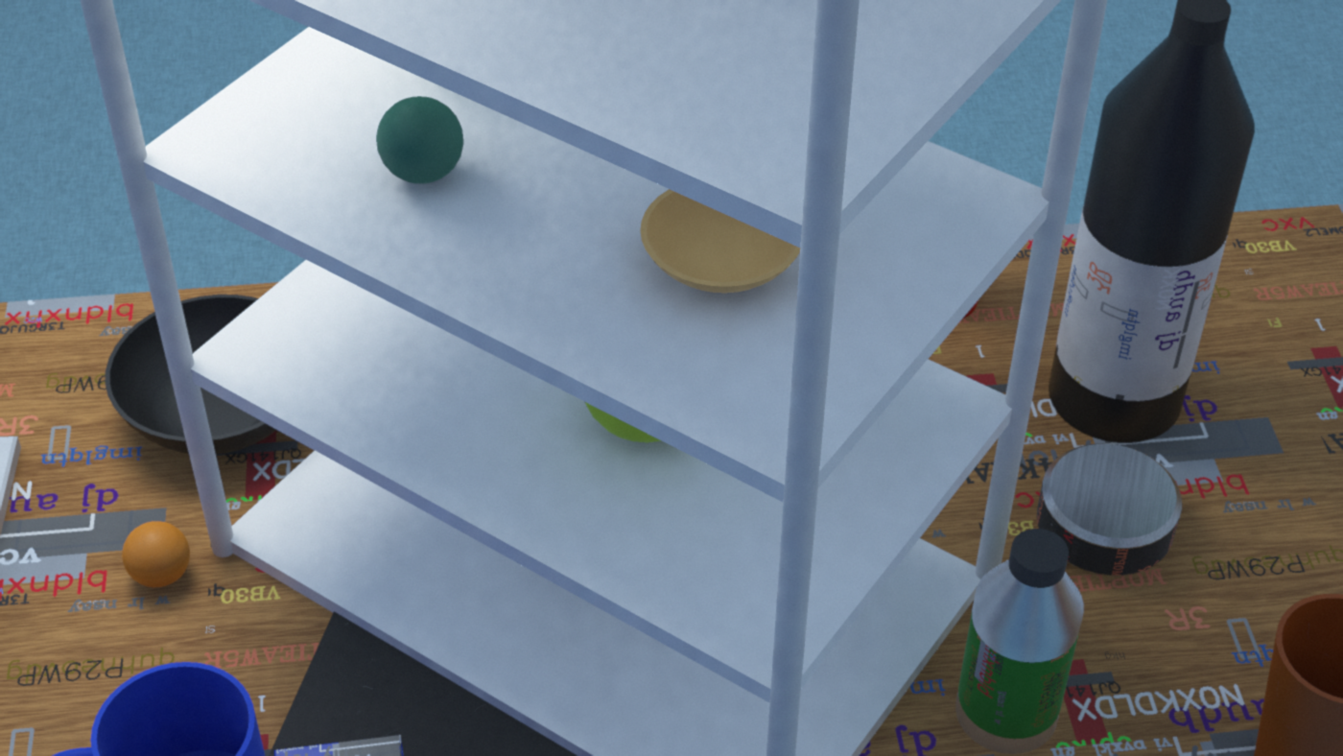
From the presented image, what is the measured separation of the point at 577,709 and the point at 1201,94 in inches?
19.52

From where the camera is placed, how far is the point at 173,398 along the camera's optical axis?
1353 mm

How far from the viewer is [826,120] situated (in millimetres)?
736

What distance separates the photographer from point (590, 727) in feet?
3.822

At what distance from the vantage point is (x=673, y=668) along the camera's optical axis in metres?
1.194

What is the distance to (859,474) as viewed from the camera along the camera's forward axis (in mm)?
1100

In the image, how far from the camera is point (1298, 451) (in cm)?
133.2

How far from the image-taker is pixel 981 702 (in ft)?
3.763

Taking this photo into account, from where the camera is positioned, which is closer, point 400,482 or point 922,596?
point 400,482

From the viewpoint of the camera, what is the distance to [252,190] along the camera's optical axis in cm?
103.0

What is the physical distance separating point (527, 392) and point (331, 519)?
0.660 feet

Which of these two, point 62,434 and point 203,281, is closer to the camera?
point 62,434

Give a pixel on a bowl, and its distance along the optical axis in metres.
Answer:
[711,247], 0.996 metres

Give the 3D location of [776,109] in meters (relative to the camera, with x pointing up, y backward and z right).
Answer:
(0.109, -0.837, 0.043)

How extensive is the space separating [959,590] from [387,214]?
1.428ft

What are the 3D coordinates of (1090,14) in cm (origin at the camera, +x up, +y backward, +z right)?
(16.7, -94.5, 19.2)

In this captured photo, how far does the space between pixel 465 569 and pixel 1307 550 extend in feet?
1.705
